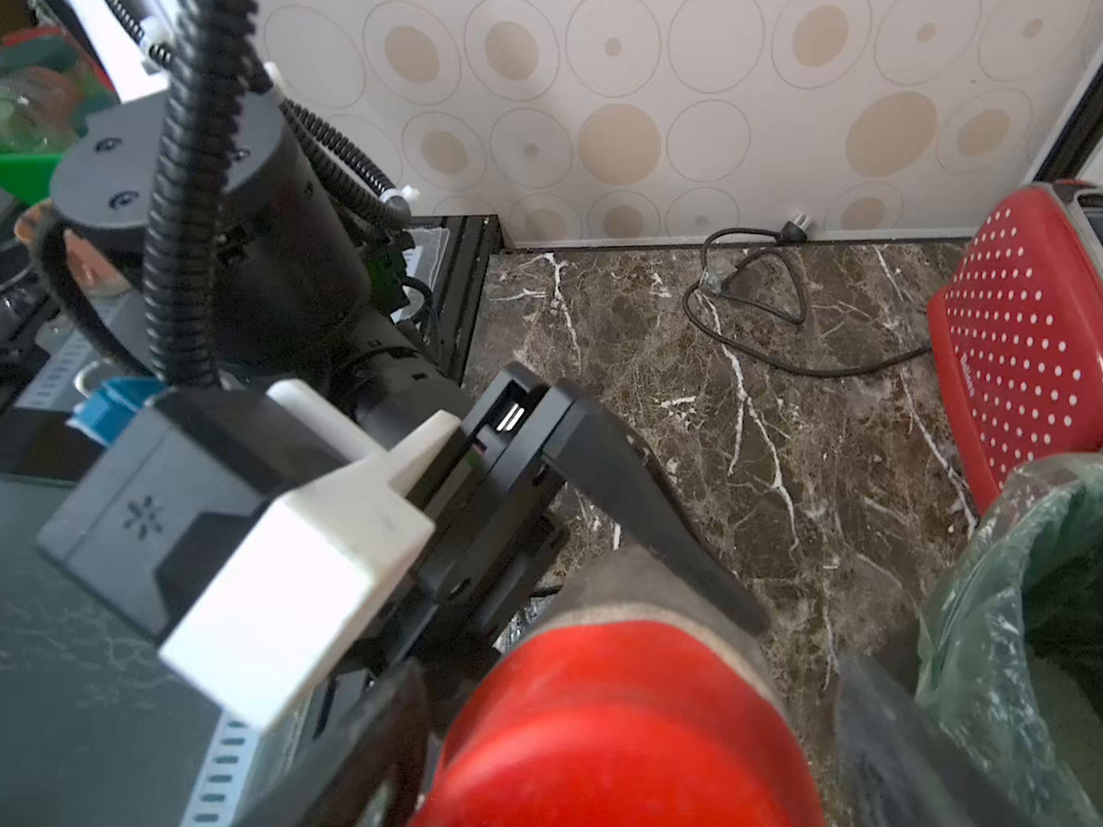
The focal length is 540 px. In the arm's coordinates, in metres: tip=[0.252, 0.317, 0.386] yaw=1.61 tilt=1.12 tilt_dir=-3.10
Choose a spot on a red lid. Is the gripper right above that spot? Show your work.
Red lid: at (617, 753)
Going straight down, the gripper lands at: (631, 688)
Error right in the picture ~ -0.002 m
Error up in the picture ~ -0.011 m
Picture right, in the arm's axes = (cos(yaw), sin(yaw)) = (cos(1.61), sin(1.61)) = (-0.039, 0.999)
Picture up, in the arm's axes = (-sin(yaw), cos(yaw)) = (-0.999, -0.039)
Move = error right * picture right + error up * picture up = -0.002 * (-0.039, 0.999) + (-0.011) * (-0.999, -0.039) = (0.011, -0.002) m
Target = tip + move = (0.252, 0.317) + (0.011, -0.002) = (0.263, 0.315) m
Distance to move = sqrt(0.011**2 + (-0.002)**2) = 0.011 m
Lined up (within 0.02 m)? 0.011 < 0.02, so yes
